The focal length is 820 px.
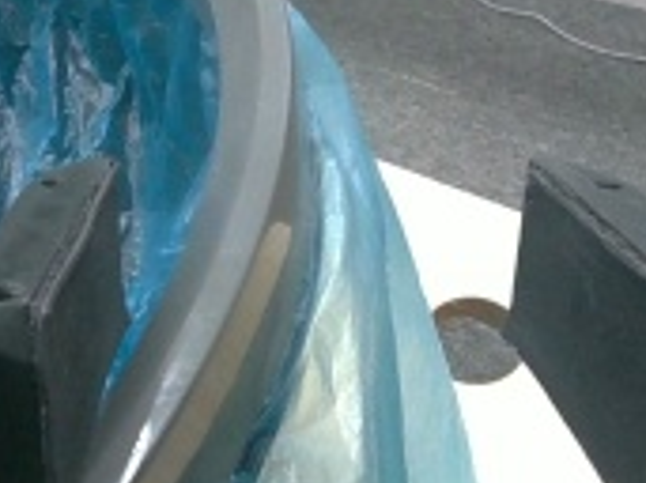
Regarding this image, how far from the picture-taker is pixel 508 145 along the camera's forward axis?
134.6 centimetres

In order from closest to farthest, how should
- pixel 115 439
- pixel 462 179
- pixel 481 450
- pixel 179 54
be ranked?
pixel 115 439 → pixel 179 54 → pixel 481 450 → pixel 462 179

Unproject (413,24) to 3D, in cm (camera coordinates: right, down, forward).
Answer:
(17.3, -41.8, 156.9)

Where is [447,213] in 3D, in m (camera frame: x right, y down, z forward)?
(0.068, -0.017, 0.467)

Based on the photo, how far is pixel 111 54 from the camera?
202 mm

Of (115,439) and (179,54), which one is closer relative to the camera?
(115,439)

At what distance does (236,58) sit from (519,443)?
12.25 inches

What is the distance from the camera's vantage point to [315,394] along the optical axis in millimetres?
106

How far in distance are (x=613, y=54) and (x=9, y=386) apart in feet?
4.982

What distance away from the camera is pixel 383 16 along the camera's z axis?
5.217ft

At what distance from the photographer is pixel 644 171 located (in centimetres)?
127.9

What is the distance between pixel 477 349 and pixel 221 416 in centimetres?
34.3

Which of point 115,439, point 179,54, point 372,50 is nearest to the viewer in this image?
point 115,439

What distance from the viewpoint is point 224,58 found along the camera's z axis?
0.358ft

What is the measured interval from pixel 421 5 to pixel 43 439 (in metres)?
1.619

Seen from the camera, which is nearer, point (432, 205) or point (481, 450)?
point (481, 450)

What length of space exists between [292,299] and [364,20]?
1555 millimetres

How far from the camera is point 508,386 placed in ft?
1.306

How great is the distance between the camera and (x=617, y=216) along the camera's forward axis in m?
0.088

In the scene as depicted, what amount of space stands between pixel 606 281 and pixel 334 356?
0.042 metres

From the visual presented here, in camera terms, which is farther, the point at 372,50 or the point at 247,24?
the point at 372,50

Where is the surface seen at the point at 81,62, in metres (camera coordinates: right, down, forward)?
(-0.064, -0.048, 0.210)

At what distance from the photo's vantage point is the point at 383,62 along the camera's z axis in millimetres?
1503
